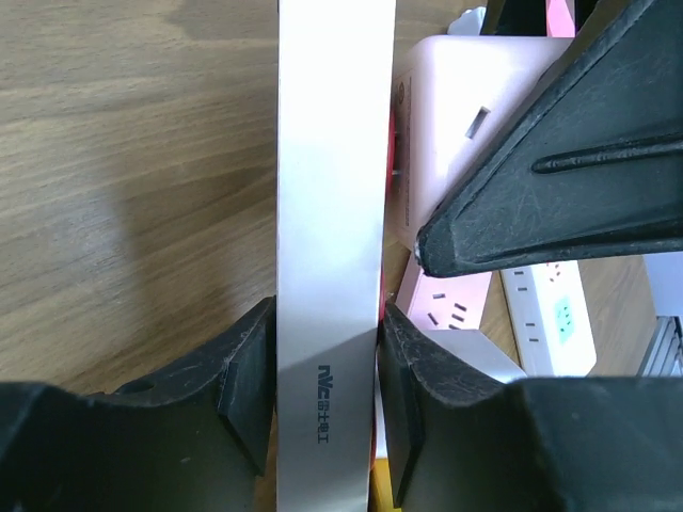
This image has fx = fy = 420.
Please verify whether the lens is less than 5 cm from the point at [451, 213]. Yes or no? No.
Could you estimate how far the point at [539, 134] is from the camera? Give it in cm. 9.5 cm.
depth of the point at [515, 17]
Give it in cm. 15.1 cm.
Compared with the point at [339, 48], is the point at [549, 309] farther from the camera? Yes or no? Yes.
